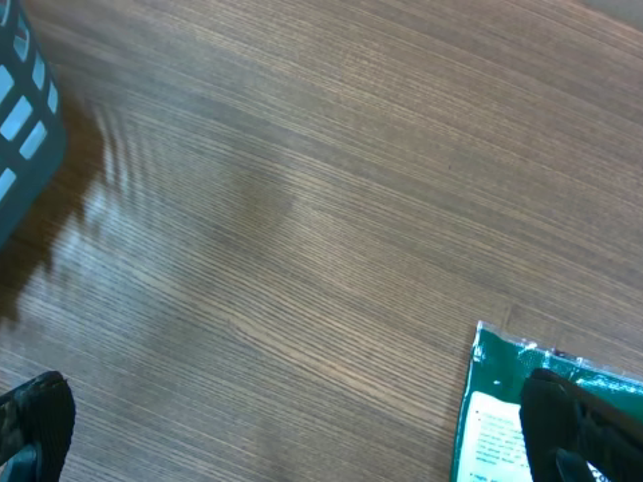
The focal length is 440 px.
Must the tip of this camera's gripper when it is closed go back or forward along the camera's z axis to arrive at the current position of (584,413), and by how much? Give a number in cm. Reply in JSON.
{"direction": "back", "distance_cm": 1.7}

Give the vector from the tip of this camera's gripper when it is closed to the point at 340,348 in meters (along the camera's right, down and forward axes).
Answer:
(0.018, 0.033, 0.177)

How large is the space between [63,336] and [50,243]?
0.195 feet

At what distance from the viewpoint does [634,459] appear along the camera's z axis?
0.067 m

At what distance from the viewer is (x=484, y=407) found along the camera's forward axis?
0.889ft

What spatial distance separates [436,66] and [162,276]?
0.258 meters

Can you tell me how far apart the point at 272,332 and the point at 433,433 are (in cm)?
11.5

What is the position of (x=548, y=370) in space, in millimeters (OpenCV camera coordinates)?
(147, 84, 287)

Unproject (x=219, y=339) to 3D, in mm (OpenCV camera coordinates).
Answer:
(-63, 60, 262)

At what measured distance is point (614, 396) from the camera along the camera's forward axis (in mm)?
288

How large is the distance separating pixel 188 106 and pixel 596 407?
0.293m

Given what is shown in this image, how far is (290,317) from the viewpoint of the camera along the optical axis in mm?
272

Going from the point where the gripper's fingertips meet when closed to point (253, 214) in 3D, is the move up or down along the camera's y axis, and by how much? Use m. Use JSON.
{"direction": "up", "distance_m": 0.051}

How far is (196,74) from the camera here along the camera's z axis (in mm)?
310

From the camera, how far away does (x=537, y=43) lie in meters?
0.365

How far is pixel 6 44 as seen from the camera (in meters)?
0.181

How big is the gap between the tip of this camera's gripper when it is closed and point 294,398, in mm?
175

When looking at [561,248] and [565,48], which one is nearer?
[561,248]

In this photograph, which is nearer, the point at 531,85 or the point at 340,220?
the point at 340,220

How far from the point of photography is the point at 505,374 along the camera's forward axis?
28.0cm

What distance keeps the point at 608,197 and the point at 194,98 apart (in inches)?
12.32

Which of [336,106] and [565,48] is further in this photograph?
[565,48]

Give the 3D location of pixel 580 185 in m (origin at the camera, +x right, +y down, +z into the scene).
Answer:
(0.192, -0.041, 0.332)

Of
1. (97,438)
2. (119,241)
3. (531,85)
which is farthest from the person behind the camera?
(531,85)

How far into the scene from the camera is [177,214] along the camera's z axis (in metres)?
0.279

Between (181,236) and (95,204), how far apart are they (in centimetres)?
6.0

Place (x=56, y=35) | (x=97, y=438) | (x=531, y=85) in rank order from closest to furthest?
(x=97, y=438) → (x=56, y=35) → (x=531, y=85)
